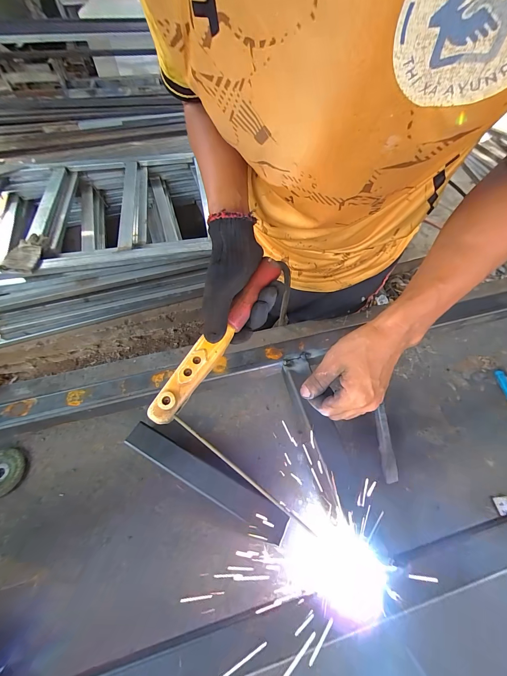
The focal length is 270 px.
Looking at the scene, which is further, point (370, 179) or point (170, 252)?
point (170, 252)

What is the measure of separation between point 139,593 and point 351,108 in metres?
0.55

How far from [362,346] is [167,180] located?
183.1cm

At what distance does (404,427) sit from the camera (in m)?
0.49

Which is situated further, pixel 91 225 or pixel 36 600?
pixel 91 225

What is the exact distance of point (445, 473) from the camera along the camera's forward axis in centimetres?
44.4

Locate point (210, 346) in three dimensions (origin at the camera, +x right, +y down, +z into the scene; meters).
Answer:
(-0.051, 0.010, 0.326)

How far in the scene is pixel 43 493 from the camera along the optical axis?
407 mm

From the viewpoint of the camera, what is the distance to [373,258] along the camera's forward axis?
0.46 m

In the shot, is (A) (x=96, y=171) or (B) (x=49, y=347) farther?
(A) (x=96, y=171)

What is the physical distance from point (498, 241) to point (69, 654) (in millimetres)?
648

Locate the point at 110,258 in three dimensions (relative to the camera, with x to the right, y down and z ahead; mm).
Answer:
(-569, -316, 1096)

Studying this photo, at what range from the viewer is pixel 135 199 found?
136.6 cm

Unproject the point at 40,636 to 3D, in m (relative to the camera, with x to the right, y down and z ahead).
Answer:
(-0.244, 0.342, 0.315)

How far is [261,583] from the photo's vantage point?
1.158 ft

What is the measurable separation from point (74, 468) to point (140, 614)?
217mm

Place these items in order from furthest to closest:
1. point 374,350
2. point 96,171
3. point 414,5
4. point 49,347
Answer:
point 96,171
point 49,347
point 374,350
point 414,5

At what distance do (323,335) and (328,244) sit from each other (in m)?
0.15

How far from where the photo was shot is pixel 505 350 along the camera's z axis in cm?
57.4

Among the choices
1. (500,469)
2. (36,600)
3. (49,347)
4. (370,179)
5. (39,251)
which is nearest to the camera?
(370,179)

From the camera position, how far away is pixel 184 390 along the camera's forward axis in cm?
31.3

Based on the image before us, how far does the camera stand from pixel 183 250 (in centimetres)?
115.8

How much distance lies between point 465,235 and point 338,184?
0.538 feet
